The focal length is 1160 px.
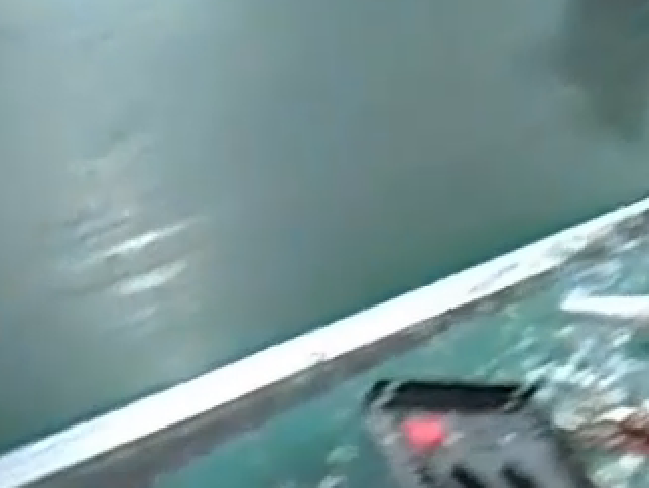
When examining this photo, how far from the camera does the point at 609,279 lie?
0.502m

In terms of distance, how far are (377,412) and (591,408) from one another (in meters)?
0.102

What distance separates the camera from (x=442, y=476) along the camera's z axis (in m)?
0.387

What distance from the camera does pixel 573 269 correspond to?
511mm

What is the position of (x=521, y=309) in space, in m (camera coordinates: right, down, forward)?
(0.084, 0.028, 0.494)

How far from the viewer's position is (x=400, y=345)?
1.576ft

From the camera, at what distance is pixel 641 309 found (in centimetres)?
47.1

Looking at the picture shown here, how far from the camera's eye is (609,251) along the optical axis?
1.703ft

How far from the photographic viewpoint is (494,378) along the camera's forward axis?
46.9cm

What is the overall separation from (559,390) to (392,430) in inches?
3.90

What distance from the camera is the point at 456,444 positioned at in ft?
1.337

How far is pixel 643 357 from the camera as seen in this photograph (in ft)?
1.548

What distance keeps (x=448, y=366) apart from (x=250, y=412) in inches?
3.24

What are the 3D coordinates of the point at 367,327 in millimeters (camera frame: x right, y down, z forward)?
(19, 36, 495)

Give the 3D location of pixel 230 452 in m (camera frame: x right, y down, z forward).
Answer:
(-0.037, 0.082, 0.454)

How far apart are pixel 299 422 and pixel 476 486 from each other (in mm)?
90

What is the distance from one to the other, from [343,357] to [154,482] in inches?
3.70
